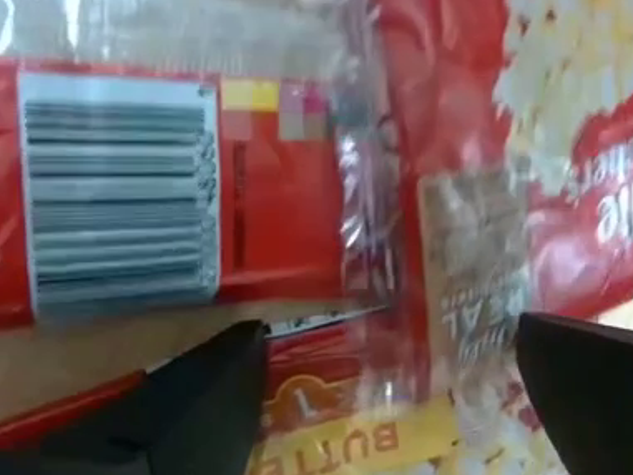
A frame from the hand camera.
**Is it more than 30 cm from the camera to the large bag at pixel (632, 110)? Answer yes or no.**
No.

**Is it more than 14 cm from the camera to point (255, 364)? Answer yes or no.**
No.

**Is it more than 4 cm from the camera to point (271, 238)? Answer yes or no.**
Yes.

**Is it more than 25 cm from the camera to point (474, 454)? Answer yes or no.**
No.

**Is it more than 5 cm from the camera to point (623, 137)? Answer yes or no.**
Yes.

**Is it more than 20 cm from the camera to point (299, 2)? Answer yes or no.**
No.

